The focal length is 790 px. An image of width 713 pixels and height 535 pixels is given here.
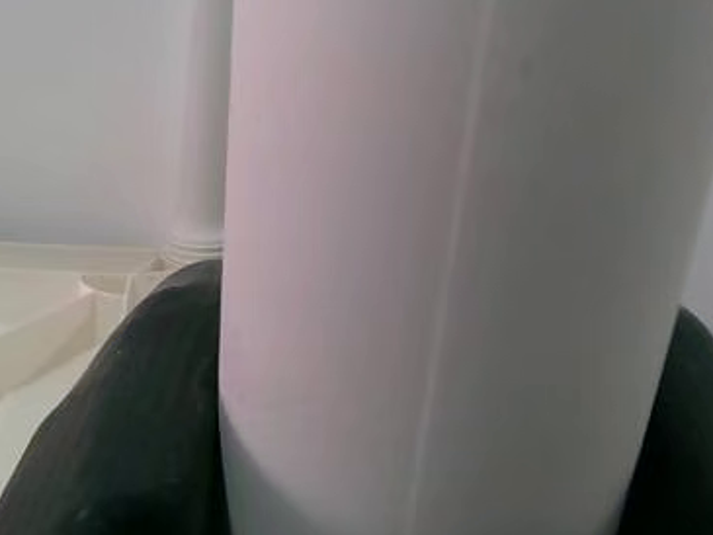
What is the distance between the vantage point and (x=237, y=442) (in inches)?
2.47

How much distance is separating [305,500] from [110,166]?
1.713ft

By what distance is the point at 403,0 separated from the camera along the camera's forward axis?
0.051 meters

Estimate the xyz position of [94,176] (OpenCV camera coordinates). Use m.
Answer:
(-0.187, -0.066, 0.544)

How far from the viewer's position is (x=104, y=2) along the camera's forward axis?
20.44 inches

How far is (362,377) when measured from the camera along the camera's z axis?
0.056m

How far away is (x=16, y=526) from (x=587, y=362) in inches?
1.66

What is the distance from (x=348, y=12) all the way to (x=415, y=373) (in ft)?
0.083

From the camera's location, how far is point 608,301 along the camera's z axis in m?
0.057

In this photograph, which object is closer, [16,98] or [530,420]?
[530,420]

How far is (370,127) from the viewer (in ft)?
0.173

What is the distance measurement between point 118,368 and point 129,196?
20.08 inches

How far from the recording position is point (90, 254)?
1.727 feet

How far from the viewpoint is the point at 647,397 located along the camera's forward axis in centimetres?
6.3

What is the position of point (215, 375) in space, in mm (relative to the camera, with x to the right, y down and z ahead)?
(-12, 9, 66)

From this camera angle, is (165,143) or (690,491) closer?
(690,491)

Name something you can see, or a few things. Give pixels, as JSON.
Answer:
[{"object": "leg", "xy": [479, 153]}]
